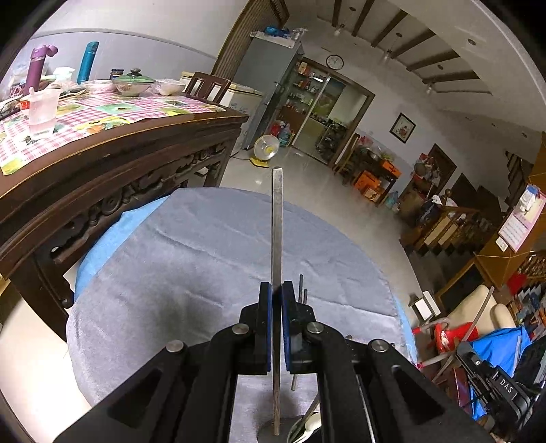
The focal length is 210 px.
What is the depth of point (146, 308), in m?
0.283
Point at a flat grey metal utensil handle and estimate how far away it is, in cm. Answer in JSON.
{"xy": [277, 222], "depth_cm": 11.4}
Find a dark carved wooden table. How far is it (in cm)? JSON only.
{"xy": [113, 177], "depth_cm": 29.6}
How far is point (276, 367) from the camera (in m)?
0.108
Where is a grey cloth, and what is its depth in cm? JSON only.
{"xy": [191, 259], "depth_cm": 40.2}
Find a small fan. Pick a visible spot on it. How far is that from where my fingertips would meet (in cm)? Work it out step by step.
Where the fingertips would meet: at (272, 288), depth ≈ 13.1 cm
Small fan: at (266, 150), depth ≈ 250.2 cm
Forward = object depth − fingertip depth = 250.2 − 13.1 = 237.1 cm
Right of the fingertips ≈ -7.3 cm
Down from the fingertips ≈ -108.9 cm
Total distance = √(forward² + right² + down²) = √(237.1² + (-7.3)² + (-108.9)²) = 261.0 cm
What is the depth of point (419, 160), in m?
3.725
